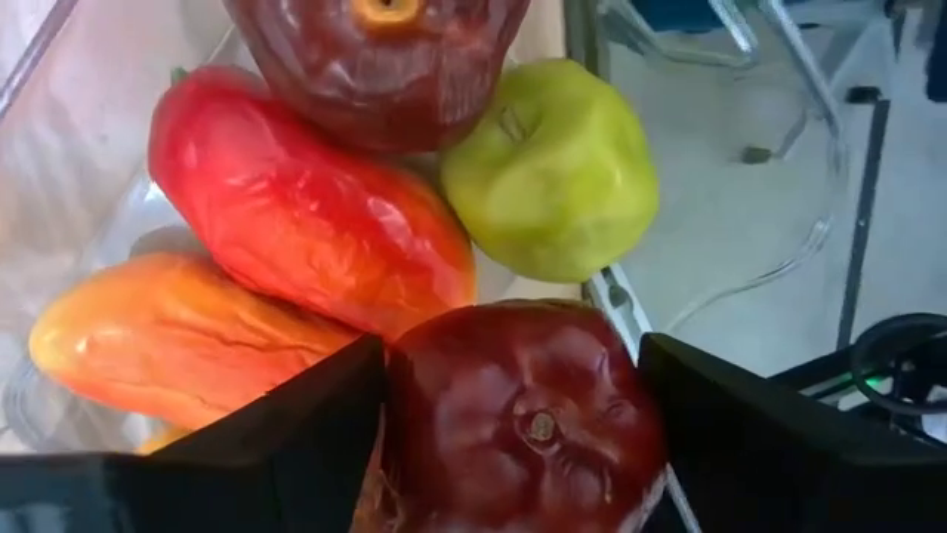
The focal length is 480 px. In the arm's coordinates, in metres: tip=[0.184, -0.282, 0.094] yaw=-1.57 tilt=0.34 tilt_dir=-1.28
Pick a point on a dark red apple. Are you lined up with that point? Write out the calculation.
Dark red apple: pixel (527, 422)
Going straight down, the gripper lands at: (521, 355)
Offset right in the image ~ -0.011 m
Offset up in the image ~ 0.000 m
Image right, in the arm's axes = (cos(yaw), sin(yaw)) = (cos(-1.57), sin(-1.57)) = (0.001, -1.000)
Image up, in the arm's axes = (-sin(yaw), cos(yaw)) = (1.000, 0.001)
Move = offset right * image right + offset up * image up = -0.011 * (0.001, -1.000) + 0.000 * (1.000, 0.001) = (0.000, 0.011) m
Goal = tip + move = (0.184, -0.282) + (0.000, 0.011) = (0.184, -0.271) m
Distance to move = sqrt(0.000**2 + 0.011**2) = 0.011 m
Lined up (within 0.02 m)? 0.011 < 0.02, so yes
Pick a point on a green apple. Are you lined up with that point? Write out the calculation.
Green apple: pixel (555, 169)
Going straight down, the gripper lands at: (521, 355)
Offset right in the image ~ 0.023 m
Offset up in the image ~ 0.040 m
Image right, in the arm's axes = (cos(yaw), sin(yaw)) = (cos(-1.57), sin(-1.57)) = (0.001, -1.000)
Image up, in the arm's axes = (-sin(yaw), cos(yaw)) = (1.000, 0.001)
Move = offset right * image right + offset up * image up = 0.023 * (0.001, -1.000) + 0.040 * (1.000, 0.001) = (0.040, -0.023) m
Goal = tip + move = (0.184, -0.282) + (0.040, -0.023) = (0.224, -0.305) m
Distance to move = sqrt(0.040**2 + (-0.023)**2) = 0.046 m
Lined up (within 0.02 m)? 0.046 >= 0.02, so no
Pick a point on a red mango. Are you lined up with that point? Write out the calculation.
Red mango: pixel (304, 215)
Going straight down, the gripper lands at: (521, 355)
Offset right in the image ~ -0.045 m
Offset up in the image ~ 0.028 m
Image right, in the arm's axes = (cos(yaw), sin(yaw)) = (cos(-1.57), sin(-1.57)) = (0.001, -1.000)
Image up, in the arm's axes = (-sin(yaw), cos(yaw)) = (1.000, 0.001)
Move = offset right * image right + offset up * image up = -0.045 * (0.001, -1.000) + 0.028 * (1.000, 0.001) = (0.028, 0.045) m
Goal = tip + move = (0.184, -0.282) + (0.028, 0.045) = (0.212, -0.237) m
Distance to move = sqrt(0.028**2 + 0.045**2) = 0.053 m
Lined up (within 0.02 m)? 0.053 >= 0.02, so no
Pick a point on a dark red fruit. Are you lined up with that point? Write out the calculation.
Dark red fruit: pixel (376, 59)
Going straight down, the gripper lands at: (521, 355)
Offset right in the image ~ -0.026 m
Offset up in the image ~ 0.066 m
Image right, in the arm's axes = (cos(yaw), sin(yaw)) = (cos(-1.57), sin(-1.57)) = (0.001, -1.000)
Image up, in the arm's axes = (-sin(yaw), cos(yaw)) = (1.000, 0.001)
Move = offset right * image right + offset up * image up = -0.026 * (0.001, -1.000) + 0.066 * (1.000, 0.001) = (0.066, 0.026) m
Goal = tip + move = (0.184, -0.282) + (0.066, 0.026) = (0.250, -0.256) m
Distance to move = sqrt(0.066**2 + 0.026**2) = 0.071 m
Lined up (within 0.02 m)? 0.071 >= 0.02, so no
